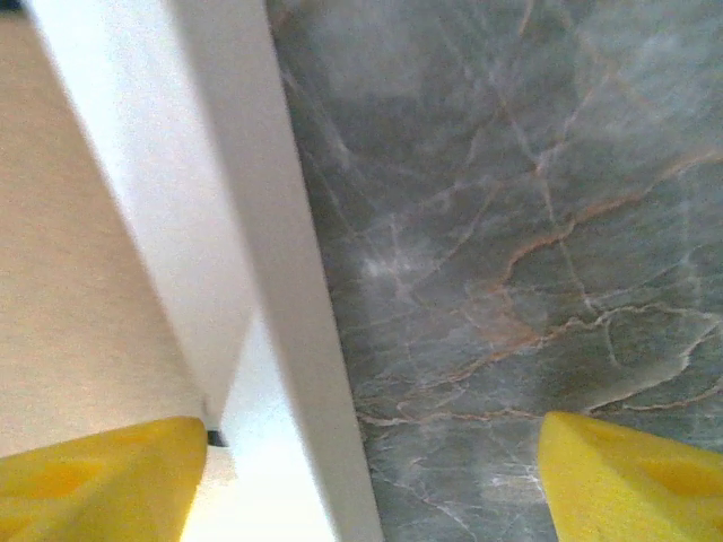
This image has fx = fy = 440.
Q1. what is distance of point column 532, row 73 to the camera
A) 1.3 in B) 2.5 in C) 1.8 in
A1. B

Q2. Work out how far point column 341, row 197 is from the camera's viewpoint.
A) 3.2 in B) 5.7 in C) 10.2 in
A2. A

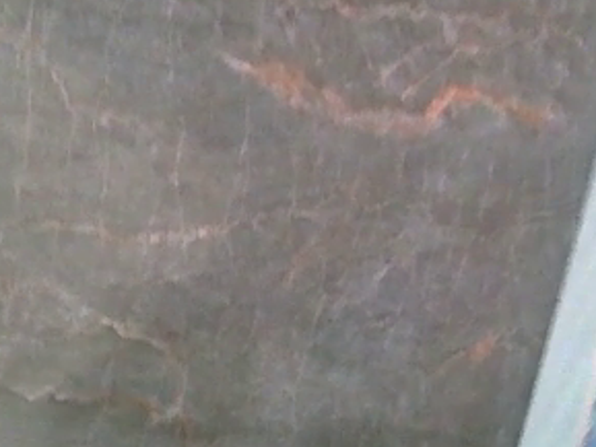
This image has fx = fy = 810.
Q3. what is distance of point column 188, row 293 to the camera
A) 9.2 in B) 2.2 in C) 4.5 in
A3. A

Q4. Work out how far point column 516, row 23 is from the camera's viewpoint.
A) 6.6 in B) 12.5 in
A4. B

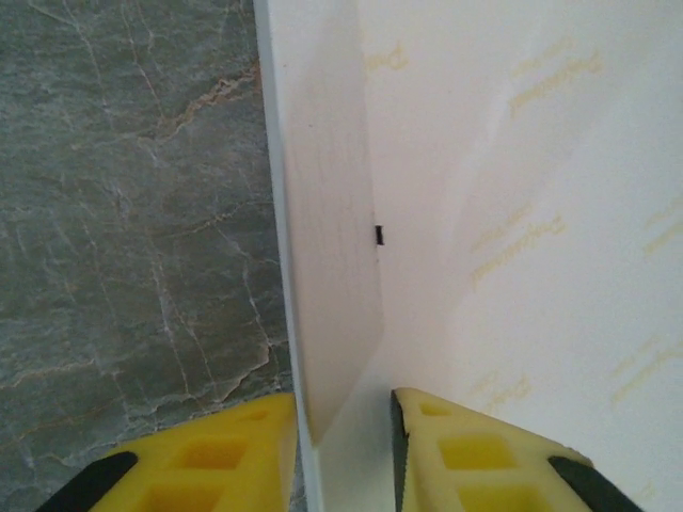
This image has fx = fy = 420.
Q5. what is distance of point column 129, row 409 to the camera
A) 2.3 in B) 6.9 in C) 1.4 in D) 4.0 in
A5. D

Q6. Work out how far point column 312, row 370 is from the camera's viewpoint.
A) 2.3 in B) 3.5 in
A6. B

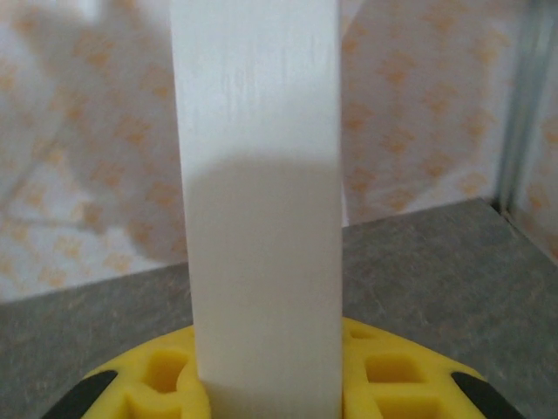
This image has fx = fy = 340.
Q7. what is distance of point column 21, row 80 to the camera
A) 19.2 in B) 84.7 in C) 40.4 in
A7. A

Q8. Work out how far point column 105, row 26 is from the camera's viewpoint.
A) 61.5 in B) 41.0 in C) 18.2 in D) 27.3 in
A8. C

